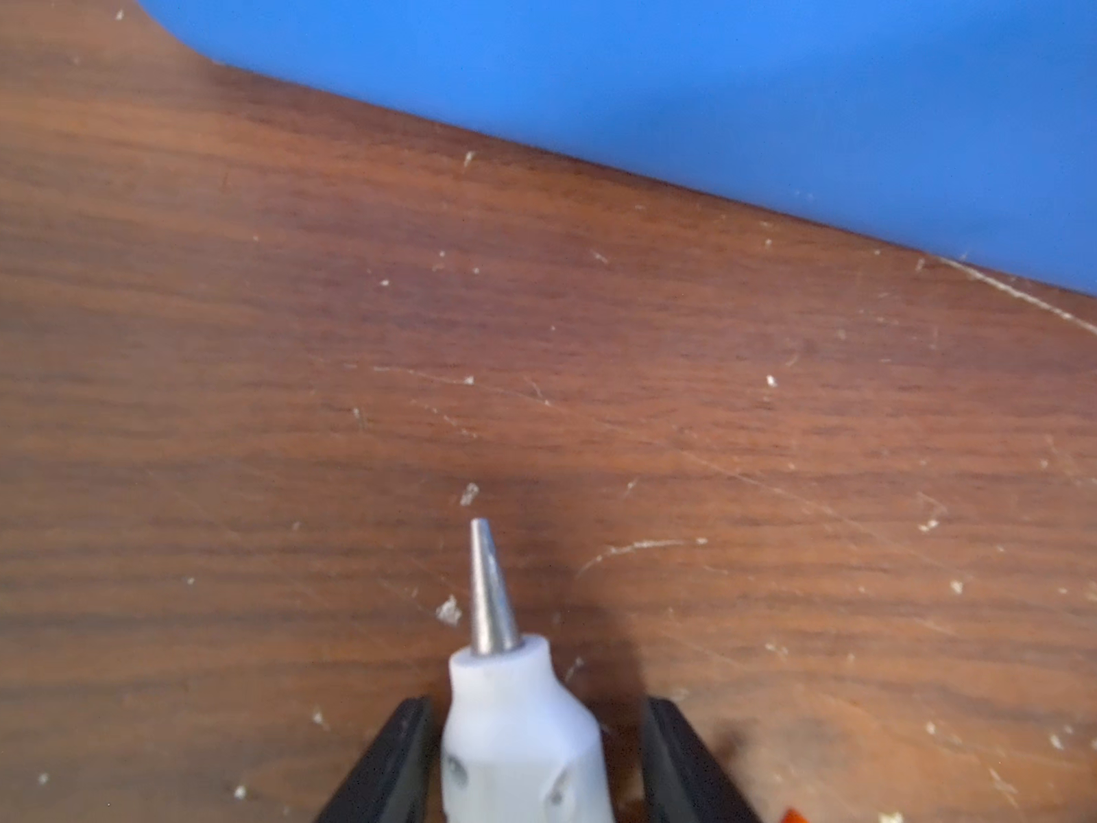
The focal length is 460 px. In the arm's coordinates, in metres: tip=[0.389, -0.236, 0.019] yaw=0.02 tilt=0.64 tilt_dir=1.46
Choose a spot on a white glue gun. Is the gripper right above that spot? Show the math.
White glue gun: at (522, 741)
Where the gripper would land: (528, 704)
Error right in the image ≈ -0.003 m
Error up in the image ≈ 0.000 m
Image right, in the arm's axes = (cos(yaw), sin(yaw)) = (cos(0.02), sin(0.02)) = (1.000, 0.020)
Image up, in the arm's axes = (-sin(yaw), cos(yaw)) = (-0.020, 1.000)
Move = error right × image right + error up × image up = -0.003 × (1.000, 0.020) + 0.000 × (-0.020, 1.000) = (-0.003, 0.000) m
Goal = tip + move = (0.389, -0.236) + (-0.003, 0.000) = (0.386, -0.236) m
Length of the move = √((-0.003)² + 0.000²) = 0.003 m
Lined up (within 0.02 m)? 0.003 < 0.02, so yes
